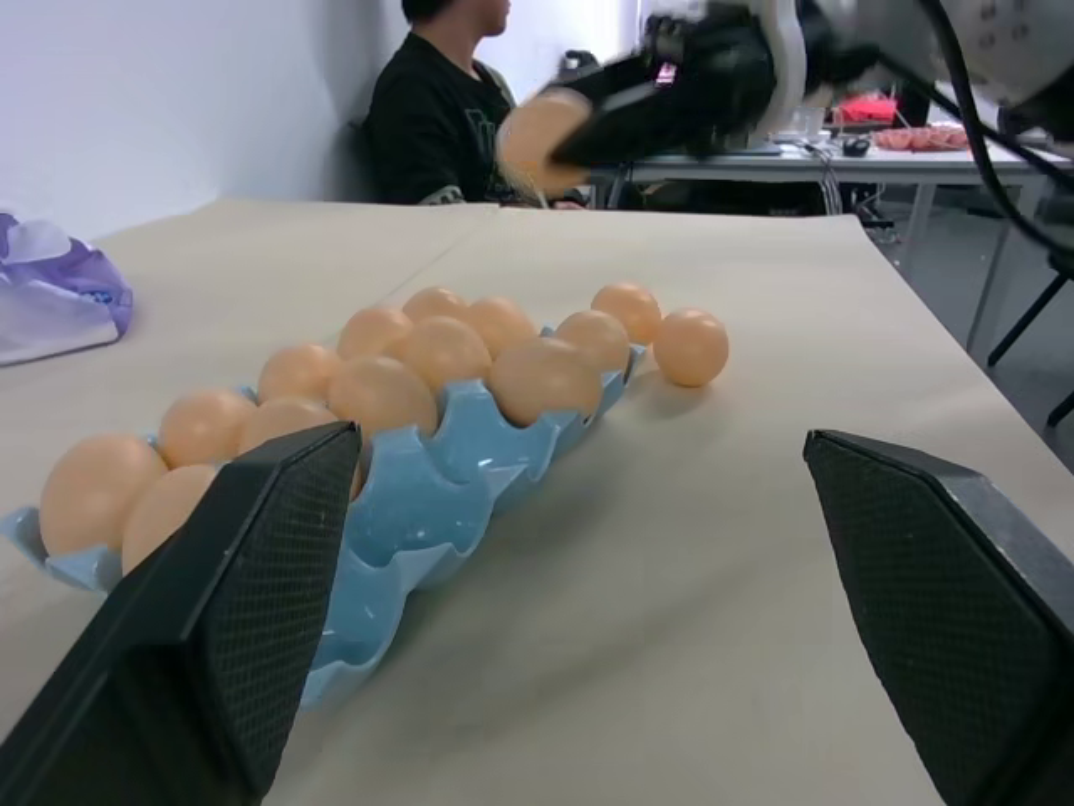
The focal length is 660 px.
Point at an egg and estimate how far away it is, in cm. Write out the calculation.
Position in the image: (94, 486)
Edge pixels: (56, 554), (132, 435)
Size in the image = √((132 − 56)² + (554 − 435)²) = 141 px
True size ≈ 4.4 cm
Distance from the camera = focal length × true size / size in the image = 660 × 4.4 / 141 = 20.6 cm
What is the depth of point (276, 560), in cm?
7.1
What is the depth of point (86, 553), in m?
0.20
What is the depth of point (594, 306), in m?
0.36
